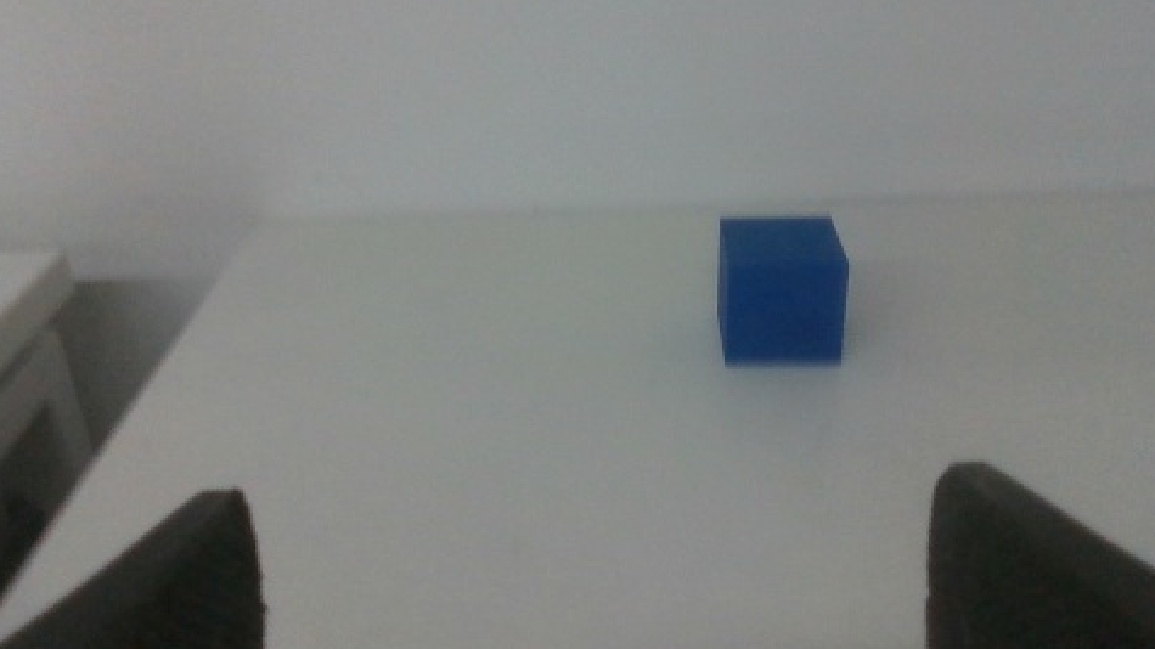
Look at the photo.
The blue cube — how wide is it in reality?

5.4 cm

